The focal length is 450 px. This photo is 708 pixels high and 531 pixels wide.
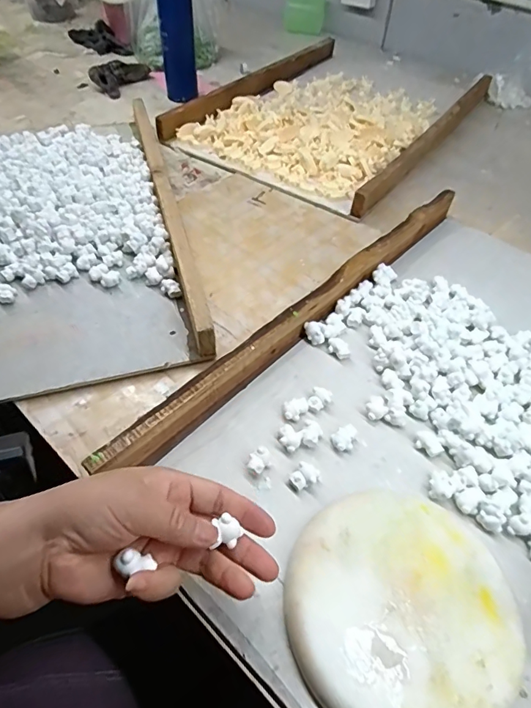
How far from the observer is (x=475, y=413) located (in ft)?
1.410

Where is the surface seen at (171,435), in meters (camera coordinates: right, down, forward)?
(-0.084, 0.073, 0.402)

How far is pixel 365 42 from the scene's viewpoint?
3.887ft

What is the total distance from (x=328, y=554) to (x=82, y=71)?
112.5 centimetres

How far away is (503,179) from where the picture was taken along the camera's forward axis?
2.511 feet

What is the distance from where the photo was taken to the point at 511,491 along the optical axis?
0.382 metres

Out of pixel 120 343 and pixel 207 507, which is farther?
pixel 120 343

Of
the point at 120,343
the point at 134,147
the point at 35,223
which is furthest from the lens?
the point at 134,147

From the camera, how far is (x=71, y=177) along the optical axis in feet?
2.086

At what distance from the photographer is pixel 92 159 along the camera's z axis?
675 millimetres

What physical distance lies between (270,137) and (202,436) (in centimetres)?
56.4

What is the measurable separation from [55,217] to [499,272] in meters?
0.578

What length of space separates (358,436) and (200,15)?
1067 millimetres

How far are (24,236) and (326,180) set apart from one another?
1.446 feet

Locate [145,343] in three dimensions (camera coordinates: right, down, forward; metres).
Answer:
(-0.126, -0.011, 0.471)

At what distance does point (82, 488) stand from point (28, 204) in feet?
1.509

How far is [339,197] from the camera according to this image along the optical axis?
2.232 ft

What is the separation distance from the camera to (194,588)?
0.330 meters

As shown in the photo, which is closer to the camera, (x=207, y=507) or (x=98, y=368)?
(x=207, y=507)

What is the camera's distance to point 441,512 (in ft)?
1.191

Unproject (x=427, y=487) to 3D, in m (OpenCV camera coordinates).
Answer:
(0.141, 0.116, 0.390)

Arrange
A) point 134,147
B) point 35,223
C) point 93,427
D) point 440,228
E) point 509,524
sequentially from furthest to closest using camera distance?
point 134,147, point 440,228, point 35,223, point 93,427, point 509,524

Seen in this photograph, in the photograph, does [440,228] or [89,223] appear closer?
[89,223]
